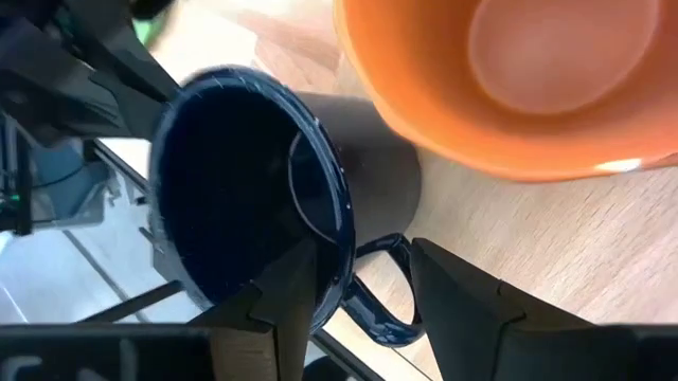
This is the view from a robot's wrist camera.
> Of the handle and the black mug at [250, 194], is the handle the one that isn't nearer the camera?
No
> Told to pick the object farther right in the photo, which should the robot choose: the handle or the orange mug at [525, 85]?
The orange mug
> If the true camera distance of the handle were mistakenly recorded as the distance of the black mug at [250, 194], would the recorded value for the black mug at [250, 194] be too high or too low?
Too low
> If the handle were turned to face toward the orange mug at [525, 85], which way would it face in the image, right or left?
Right
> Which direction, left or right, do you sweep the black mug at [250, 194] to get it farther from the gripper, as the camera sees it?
Left
